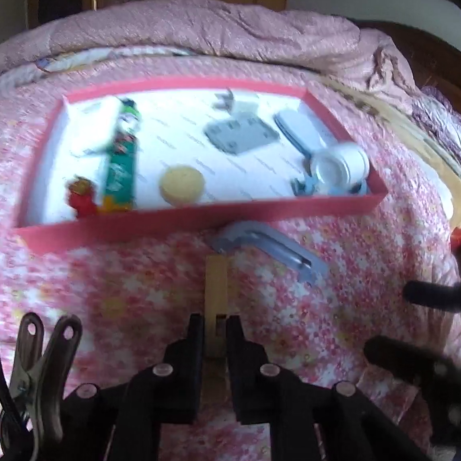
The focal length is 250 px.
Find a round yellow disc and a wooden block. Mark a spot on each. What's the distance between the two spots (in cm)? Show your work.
Round yellow disc: pixel (182, 183), depth ~ 15.9 cm
Wooden block: pixel (216, 302), depth ~ 12.6 cm
Difference in the image plane ~ 7.6 cm
Depth difference = 15.9 - 12.6 = 3.3 cm
Total distance = sqrt(difference in the image plane**2 + depth difference**2) = sqrt(7.6**2 + 3.3**2) = 8.3 cm
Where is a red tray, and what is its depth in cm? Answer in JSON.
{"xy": [206, 221], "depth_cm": 14.9}
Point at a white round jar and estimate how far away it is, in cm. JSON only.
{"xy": [338, 163], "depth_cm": 16.3}
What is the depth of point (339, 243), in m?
0.173
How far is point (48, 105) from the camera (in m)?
0.231
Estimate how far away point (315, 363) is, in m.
0.130
